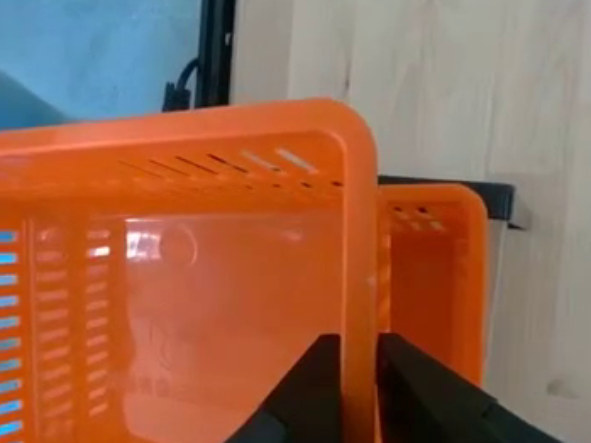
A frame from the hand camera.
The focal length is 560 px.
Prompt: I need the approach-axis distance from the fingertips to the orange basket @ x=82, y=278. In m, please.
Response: Counting only the direction the gripper points, the orange basket @ x=82, y=278 is ahead of the jaw tips by 0.094 m.

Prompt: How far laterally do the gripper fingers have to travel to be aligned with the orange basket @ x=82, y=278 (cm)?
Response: Taken left-right from the claw, the orange basket @ x=82, y=278 is located 9.4 cm left.

